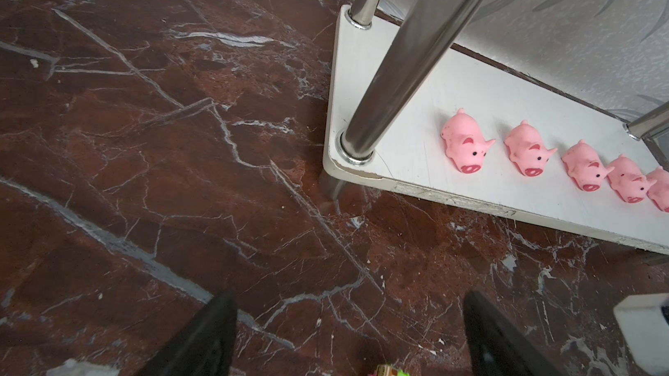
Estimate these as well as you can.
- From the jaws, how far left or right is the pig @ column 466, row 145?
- Lining my fingers up with the pig @ column 466, row 145 takes a sideways move of 0.092 meters right.
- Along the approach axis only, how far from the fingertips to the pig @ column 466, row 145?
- The pig @ column 466, row 145 lies ahead of the gripper tips, along the gripper axis, by 0.136 meters.
